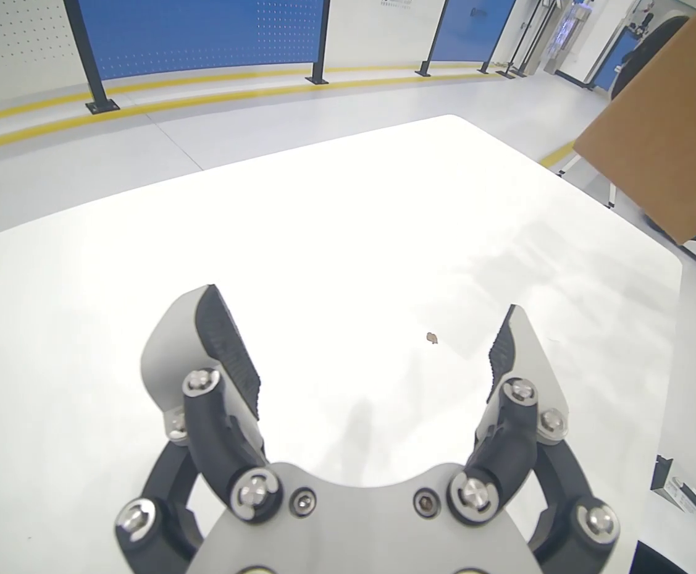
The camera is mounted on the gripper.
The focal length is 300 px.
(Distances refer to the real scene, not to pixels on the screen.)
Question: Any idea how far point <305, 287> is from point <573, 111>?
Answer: distance from point <305, 287> to point <573, 111> is roughly 185.0 inches

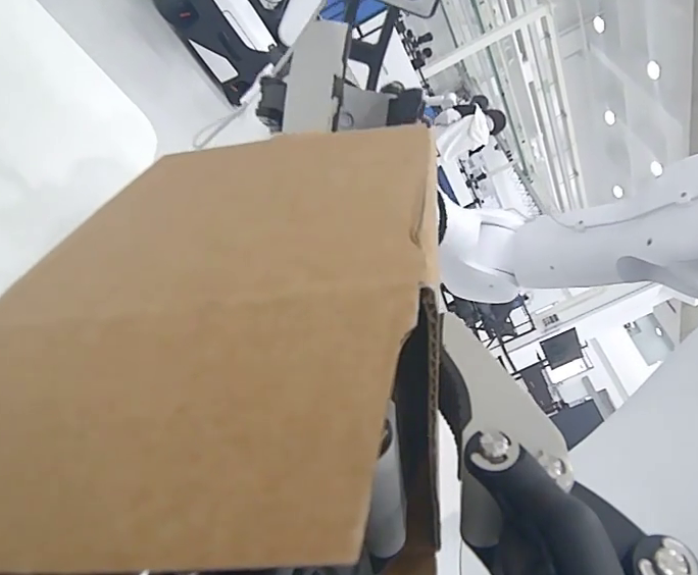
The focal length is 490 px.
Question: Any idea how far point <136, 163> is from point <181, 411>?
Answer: distance from point <136, 163> to point <181, 411> is roughly 20.2 inches

